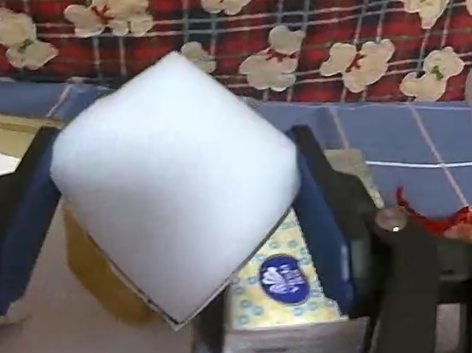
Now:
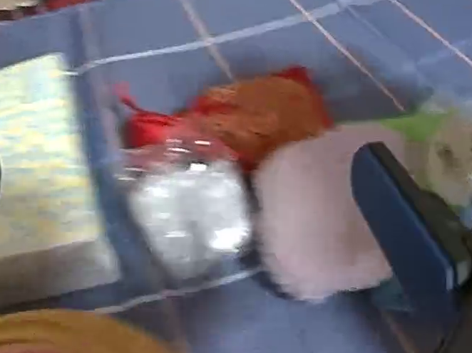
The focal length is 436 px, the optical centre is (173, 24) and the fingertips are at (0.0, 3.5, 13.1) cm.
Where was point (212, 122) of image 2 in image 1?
[471, 231]
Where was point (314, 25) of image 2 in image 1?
out of view
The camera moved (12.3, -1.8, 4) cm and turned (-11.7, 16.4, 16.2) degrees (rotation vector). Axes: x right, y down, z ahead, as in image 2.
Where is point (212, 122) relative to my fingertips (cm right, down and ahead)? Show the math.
Same point in image 1: (471, 231)
Lens distortion: too large to triangulate
Depth ≈ 22.8 cm
Right of the camera = (x - centre x) · depth / focal length = (212 - 173) · 22.8 / 436 = 2.0 cm
Down from the camera = (y - centre y) · depth / focal length = (122 - 24) · 22.8 / 436 = 5.1 cm
Offset = (right, down, depth) - fingertips = (2.0, 5.1, 22.8) - (0.0, 3.5, 13.1) = (2.0, 1.6, 9.7) cm
Is that point where the fingertips would close? no
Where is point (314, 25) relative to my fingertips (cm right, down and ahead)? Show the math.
Same point in image 1: out of view, so can't triangulate
Depth ≈ 34.6 cm
Right of the camera ≈ 11.6 cm
Down from the camera ≈ 0.1 cm
Offset = (right, down, depth) - fingertips = (11.6, 0.1, 34.6) - (0.0, 3.5, 13.1) = (11.6, -3.4, 21.5) cm
Is that point where the fingertips would close? no
